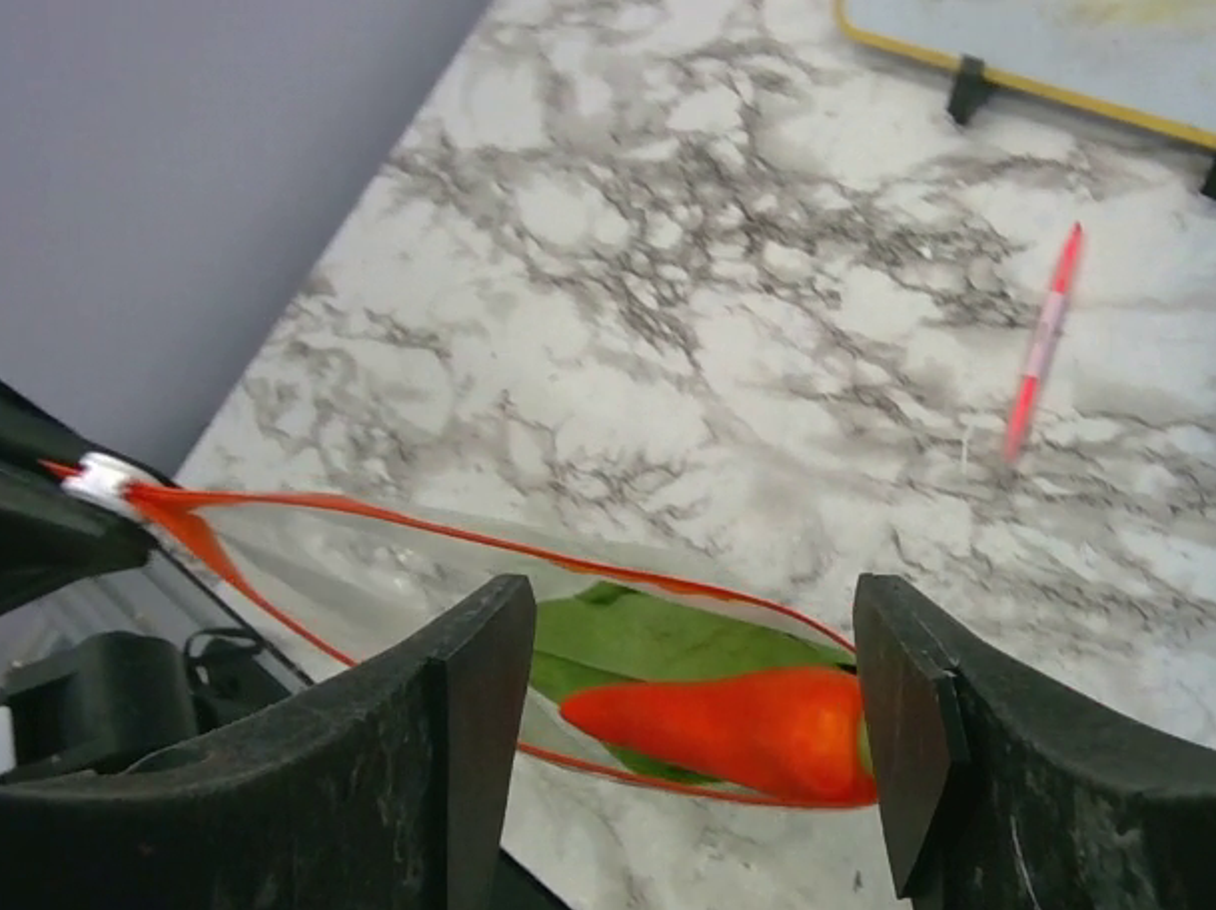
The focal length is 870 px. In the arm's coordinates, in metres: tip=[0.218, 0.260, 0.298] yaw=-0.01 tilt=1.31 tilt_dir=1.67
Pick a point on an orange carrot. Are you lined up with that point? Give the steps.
Orange carrot: pixel (761, 729)
Going straight down, the gripper lands at: (944, 755)
Offset right in the image ~ -0.028 m
Offset up in the image ~ -0.008 m (measured parallel to the ground, though from here the point appears above the landing spot)
Image right, in the arm's axes = (cos(yaw), sin(yaw)) = (cos(-0.01), sin(-0.01)) = (1.000, -0.010)
Image up, in the arm's axes = (-sin(yaw), cos(yaw)) = (0.010, 1.000)
Move = offset right * image right + offset up * image up = -0.028 * (1.000, -0.010) + (-0.008) * (0.010, 1.000) = (-0.028, -0.008) m
New position = tip + move = (0.218, 0.260) + (-0.028, -0.008) = (0.190, 0.252) m
Length of the move = sqrt((-0.028)**2 + (-0.008)**2) = 0.029 m
Lined up (within 0.02 m)? 0.029 >= 0.02, so no
